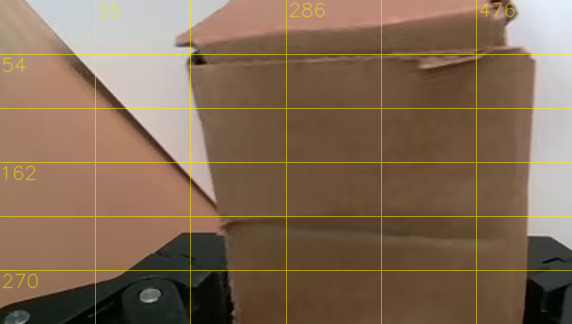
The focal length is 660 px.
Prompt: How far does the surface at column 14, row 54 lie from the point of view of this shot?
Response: about 416mm

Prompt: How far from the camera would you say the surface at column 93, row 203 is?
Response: about 374mm

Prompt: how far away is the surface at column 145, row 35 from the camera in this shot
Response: about 400mm

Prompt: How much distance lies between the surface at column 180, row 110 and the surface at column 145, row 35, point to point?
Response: about 49mm

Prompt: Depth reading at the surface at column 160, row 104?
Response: about 418mm

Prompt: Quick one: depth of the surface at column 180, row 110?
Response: about 418mm

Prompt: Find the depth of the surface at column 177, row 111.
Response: about 419mm

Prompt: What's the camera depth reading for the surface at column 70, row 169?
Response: about 377mm

